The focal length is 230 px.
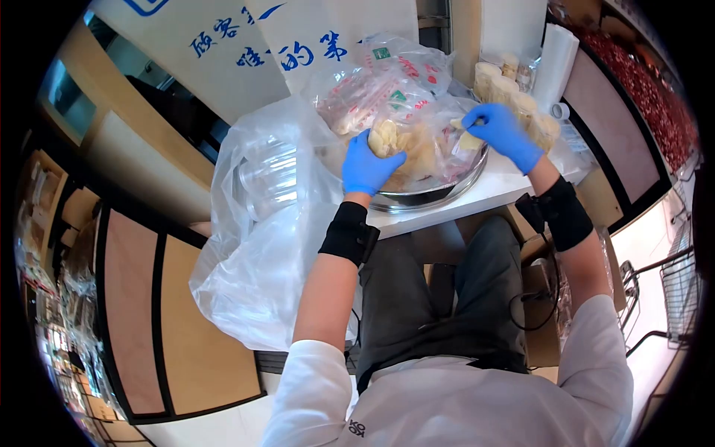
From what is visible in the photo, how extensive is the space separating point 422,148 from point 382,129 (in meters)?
0.139

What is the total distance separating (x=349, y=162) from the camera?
0.417m

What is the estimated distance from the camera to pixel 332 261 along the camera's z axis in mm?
335

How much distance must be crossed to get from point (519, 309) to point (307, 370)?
0.472 metres

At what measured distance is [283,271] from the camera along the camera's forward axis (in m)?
0.327

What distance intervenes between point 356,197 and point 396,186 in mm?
184

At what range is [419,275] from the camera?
1.777ft

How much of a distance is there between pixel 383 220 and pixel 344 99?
1.183ft

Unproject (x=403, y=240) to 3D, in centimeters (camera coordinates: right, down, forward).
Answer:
(10.0, 4.5, 54.7)

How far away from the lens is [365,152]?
0.407 meters

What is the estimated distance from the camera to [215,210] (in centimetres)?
43.6

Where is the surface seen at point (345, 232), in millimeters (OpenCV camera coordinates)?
(-25, 16, 359)

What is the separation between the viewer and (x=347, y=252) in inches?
13.74

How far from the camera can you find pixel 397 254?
1.769 ft

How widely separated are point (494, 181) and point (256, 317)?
0.558m

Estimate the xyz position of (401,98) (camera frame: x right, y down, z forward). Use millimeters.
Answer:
(115, -356, 585)

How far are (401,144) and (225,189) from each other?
378 millimetres

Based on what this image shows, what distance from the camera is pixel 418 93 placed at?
23.37 inches
